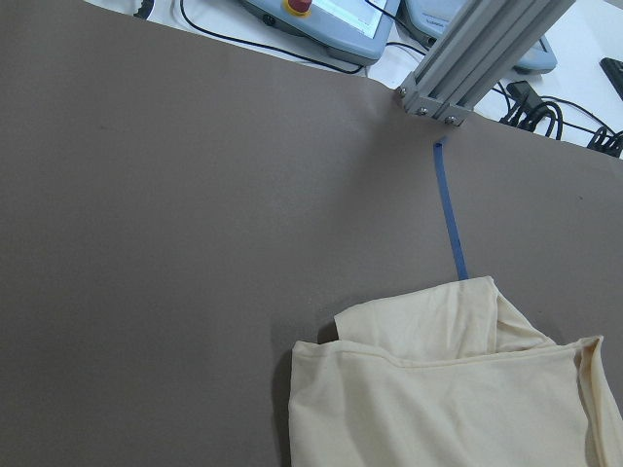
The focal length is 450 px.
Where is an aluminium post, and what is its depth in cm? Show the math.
Location: (438, 88)
Edge pixels: (451, 19), (506, 69)
Apparent size = √((506 - 451)² + (69 - 19)²) = 74 px
Actual size ≈ 6.4 cm
Depth = focal length × actual size / apparent size = 450 × 6.4 / 74 = 38.9 cm
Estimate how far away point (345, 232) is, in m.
0.339
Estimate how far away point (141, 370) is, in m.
0.242
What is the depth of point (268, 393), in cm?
26.3
